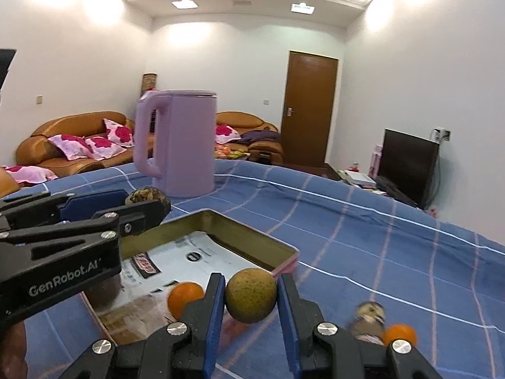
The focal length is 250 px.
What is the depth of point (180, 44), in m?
3.69
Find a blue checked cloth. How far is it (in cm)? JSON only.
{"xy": [442, 279], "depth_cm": 29.2}
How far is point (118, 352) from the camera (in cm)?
6.7
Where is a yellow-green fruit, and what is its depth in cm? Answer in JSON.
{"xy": [251, 291], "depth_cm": 10.9}
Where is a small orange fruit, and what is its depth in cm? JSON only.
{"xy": [185, 292], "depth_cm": 20.8}
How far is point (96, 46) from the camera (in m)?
2.43
